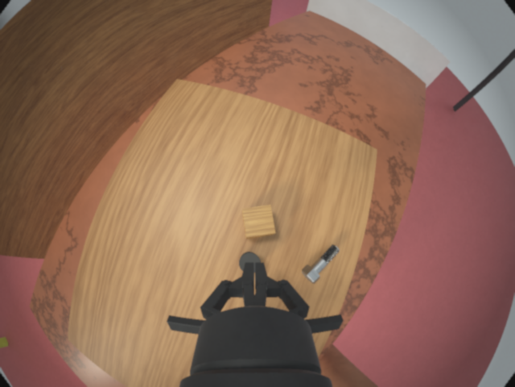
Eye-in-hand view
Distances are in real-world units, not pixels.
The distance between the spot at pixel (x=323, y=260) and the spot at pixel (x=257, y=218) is 11.1 cm.
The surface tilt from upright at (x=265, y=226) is 90 degrees.
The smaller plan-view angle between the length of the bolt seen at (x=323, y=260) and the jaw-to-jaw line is 41 degrees.
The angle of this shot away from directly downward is 16 degrees.
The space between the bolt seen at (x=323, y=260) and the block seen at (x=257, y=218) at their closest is 6.4 cm.
